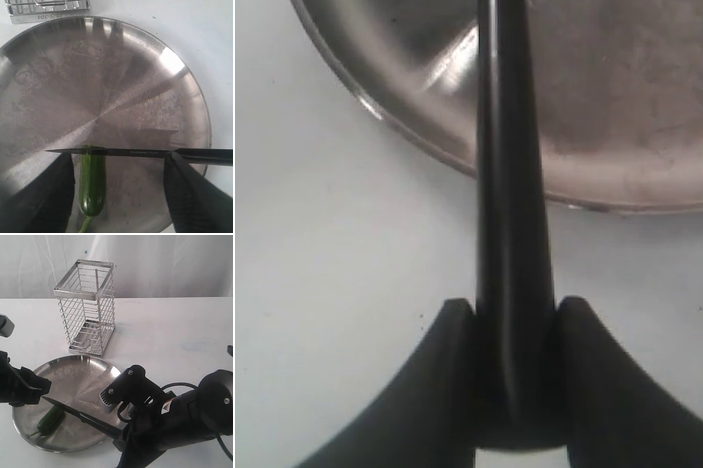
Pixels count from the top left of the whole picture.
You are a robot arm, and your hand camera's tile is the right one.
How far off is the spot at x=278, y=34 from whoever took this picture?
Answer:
230 millimetres
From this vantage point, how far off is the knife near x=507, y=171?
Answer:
127 millimetres
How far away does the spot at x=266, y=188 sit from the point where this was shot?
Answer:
217 millimetres
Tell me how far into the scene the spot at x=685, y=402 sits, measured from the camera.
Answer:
179 millimetres
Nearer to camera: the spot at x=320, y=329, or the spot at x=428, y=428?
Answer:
The spot at x=428, y=428
